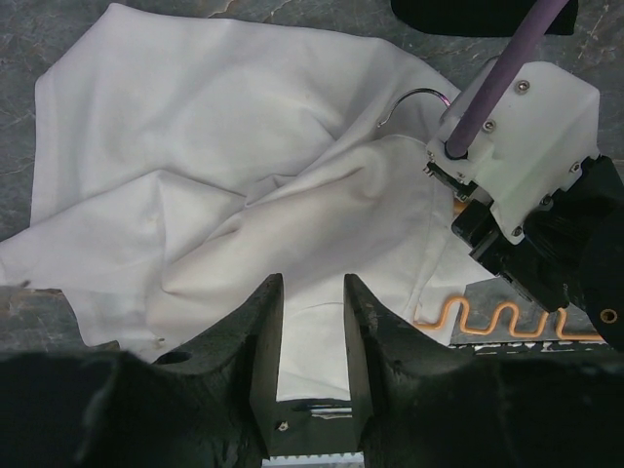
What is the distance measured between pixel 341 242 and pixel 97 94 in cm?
21.6

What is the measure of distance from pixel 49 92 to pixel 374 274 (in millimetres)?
273

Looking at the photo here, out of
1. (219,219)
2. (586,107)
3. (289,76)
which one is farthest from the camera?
(219,219)

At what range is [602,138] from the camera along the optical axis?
307 mm

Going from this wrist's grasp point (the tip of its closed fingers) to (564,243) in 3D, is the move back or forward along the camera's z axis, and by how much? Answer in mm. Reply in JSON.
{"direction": "forward", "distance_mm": 22}

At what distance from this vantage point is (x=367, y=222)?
0.301 metres

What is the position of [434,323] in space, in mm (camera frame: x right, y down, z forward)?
(103, 80, 337)

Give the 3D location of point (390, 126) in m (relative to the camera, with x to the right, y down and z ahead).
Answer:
(0.057, -0.084, 0.297)

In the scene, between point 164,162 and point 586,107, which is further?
point 164,162

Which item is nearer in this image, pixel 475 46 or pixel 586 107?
pixel 586 107

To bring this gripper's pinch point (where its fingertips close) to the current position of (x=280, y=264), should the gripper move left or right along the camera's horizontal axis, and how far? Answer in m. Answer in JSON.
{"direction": "left", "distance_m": 0.029}

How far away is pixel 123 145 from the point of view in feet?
0.957

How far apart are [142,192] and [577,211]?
0.291m

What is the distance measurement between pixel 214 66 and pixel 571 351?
0.404 meters

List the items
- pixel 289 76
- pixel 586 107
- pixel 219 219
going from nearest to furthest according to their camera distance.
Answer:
pixel 586 107 → pixel 289 76 → pixel 219 219

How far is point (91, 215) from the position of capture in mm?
304

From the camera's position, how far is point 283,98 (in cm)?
28.8

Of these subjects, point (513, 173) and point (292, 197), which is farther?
point (292, 197)

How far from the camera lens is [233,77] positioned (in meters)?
0.282

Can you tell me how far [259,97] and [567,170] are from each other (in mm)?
209

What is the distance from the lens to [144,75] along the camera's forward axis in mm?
279

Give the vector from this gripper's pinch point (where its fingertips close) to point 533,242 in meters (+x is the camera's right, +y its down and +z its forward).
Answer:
(0.107, -0.015, 0.033)

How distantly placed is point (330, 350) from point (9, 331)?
0.279 meters

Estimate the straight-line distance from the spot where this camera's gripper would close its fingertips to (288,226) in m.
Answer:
0.165

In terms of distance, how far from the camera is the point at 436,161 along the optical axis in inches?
6.59

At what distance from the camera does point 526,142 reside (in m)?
0.155

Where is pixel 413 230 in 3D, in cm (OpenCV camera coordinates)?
(6.7, -0.2, 26.6)
